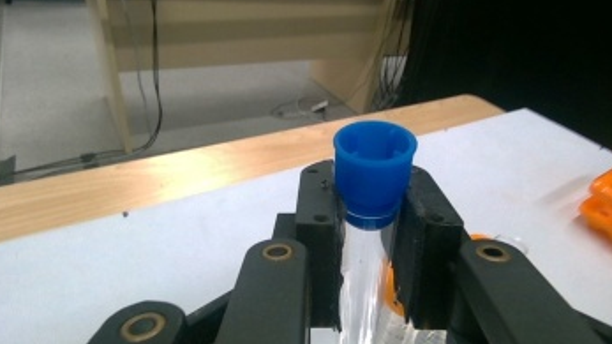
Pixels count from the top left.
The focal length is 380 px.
Tell me the width of the blue cap in the real world. [m] Answer in JSON. -> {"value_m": 0.017}
Can you estimate how long the blue cap is? [m] Answer in JSON. -> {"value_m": 0.026}
Range to the blue cap? [m] Answer in JSON. -> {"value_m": 0.097}
